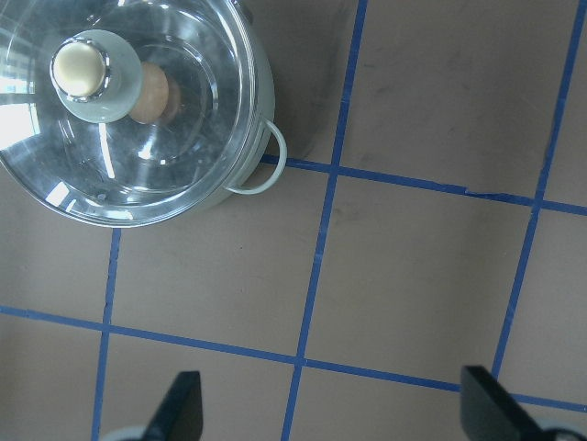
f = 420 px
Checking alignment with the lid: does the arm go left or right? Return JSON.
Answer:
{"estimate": "left"}
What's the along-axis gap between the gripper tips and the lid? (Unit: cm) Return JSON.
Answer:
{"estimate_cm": 17.3}
